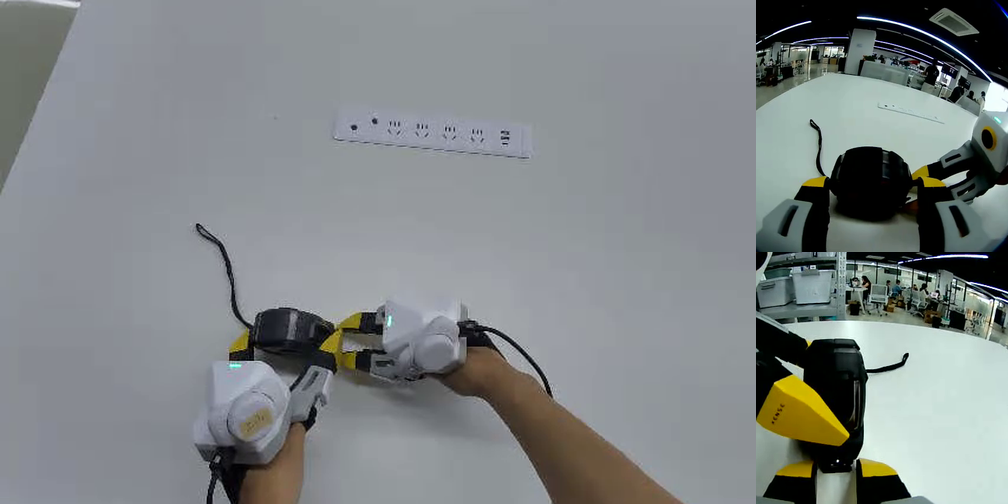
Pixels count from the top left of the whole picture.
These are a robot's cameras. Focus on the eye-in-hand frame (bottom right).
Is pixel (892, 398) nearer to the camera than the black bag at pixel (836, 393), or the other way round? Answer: The black bag at pixel (836, 393) is in front.
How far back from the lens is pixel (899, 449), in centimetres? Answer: I'd estimate 14.5 cm.
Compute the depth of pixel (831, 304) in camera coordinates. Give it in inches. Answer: Pixel (831, 304) sits about 40.1 in away.
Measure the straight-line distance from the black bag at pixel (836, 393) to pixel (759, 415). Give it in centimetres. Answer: Roughly 4.7 cm.
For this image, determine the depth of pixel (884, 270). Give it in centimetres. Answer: Maybe 523.0 cm.
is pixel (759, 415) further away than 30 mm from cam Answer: yes
